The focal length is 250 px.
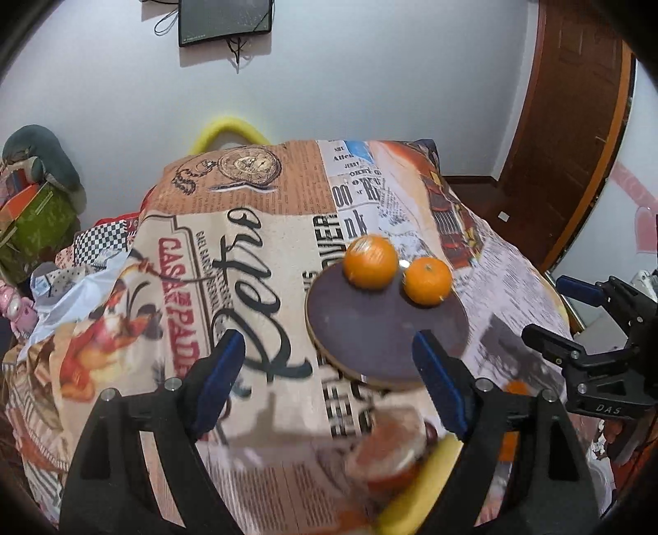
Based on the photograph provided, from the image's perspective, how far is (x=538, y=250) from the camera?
133.6 centimetres

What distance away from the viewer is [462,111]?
4.240 ft

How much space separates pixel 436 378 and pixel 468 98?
1.847 m

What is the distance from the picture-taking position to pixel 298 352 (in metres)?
0.248

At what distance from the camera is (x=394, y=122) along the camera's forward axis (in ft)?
4.118

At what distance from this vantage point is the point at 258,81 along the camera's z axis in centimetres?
88.9

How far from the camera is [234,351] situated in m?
0.098

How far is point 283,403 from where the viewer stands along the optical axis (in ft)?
0.687

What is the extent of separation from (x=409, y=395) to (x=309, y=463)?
11.9 centimetres

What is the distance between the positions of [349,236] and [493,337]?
0.259 metres

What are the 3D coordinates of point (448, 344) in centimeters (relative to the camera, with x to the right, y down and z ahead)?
(13.1, 8.8, 24.9)

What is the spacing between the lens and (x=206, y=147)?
1009 millimetres

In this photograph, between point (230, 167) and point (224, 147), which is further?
point (224, 147)

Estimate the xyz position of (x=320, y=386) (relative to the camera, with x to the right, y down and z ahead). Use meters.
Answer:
(-0.009, 0.117, 0.224)

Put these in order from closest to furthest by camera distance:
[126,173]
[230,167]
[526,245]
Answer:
[230,167], [126,173], [526,245]

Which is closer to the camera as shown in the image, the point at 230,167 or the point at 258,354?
the point at 258,354

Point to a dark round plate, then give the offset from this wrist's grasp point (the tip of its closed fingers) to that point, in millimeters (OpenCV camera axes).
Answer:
[370,333], offset (45, 40, 136)

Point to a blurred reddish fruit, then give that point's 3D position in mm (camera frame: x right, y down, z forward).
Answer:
[387, 453], at (52, 169, 177)

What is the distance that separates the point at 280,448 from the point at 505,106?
2.302 metres
